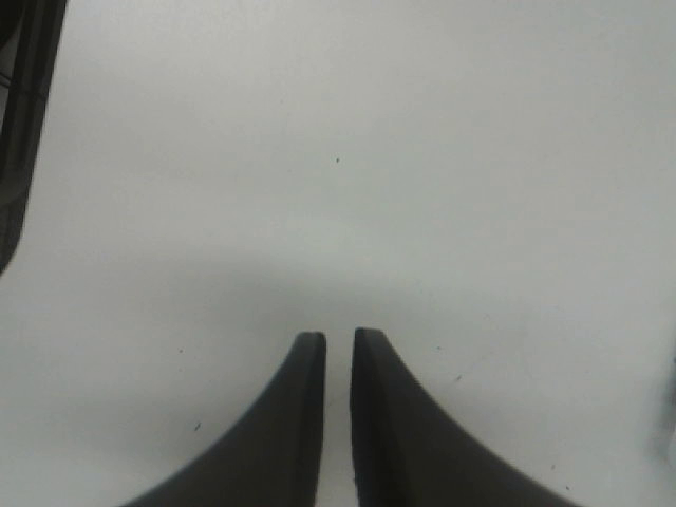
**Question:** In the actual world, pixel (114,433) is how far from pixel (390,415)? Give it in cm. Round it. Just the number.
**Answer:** 19

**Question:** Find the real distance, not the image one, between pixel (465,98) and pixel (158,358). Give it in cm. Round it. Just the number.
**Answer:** 17

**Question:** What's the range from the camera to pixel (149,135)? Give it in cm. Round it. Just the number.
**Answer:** 21

